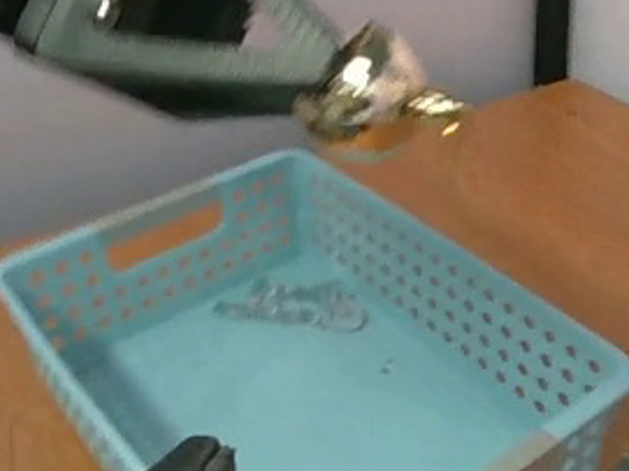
<question>Would point x=263, y=381 be more than 1000 mm from the camera in this shot? Return a boolean.</question>
<answer>false</answer>
<question>How much further away from here is point x=319, y=240 than point x=63, y=17?</question>
<answer>368 mm</answer>
<question>Can you see whether point x=418, y=349 or point x=463, y=235 is farther from the camera?</question>
<answer>point x=463, y=235</answer>
<question>Which sits closer to the camera, point x=425, y=321 or point x=613, y=191, in this frame?</question>
<answer>point x=425, y=321</answer>
